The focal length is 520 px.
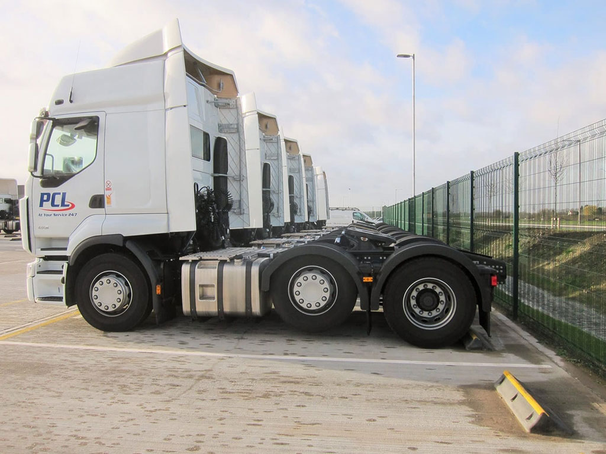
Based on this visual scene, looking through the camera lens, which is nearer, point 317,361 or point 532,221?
point 317,361

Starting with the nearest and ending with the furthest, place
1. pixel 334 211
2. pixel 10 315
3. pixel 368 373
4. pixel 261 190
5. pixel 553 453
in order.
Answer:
pixel 553 453 → pixel 368 373 → pixel 10 315 → pixel 261 190 → pixel 334 211

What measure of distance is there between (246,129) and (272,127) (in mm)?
2956

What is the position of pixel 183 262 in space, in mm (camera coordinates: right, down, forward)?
(-1696, 498, 7402)

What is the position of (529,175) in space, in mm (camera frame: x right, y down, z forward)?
(3003, -679, 6938)

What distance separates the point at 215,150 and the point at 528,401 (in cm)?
622

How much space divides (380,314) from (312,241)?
1670 millimetres

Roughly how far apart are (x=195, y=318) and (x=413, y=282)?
300 cm

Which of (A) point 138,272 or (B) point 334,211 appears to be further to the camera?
(B) point 334,211

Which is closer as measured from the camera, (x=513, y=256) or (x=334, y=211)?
(x=513, y=256)

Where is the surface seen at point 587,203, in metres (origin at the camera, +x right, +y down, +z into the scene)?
(2.84, -0.23, 5.23)

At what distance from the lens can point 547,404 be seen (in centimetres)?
441

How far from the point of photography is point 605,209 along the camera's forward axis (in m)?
4.81

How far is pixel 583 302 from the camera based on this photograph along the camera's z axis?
536cm

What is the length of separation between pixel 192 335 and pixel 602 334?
4833mm

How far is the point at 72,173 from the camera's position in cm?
719

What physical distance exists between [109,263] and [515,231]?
18.5 feet

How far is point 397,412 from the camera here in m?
4.27

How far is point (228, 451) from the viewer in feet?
11.7

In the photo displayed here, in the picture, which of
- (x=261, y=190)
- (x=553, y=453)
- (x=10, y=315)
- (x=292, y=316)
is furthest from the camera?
(x=261, y=190)

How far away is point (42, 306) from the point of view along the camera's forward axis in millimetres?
9289

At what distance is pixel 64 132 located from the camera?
725cm

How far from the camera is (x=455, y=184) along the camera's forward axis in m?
11.1
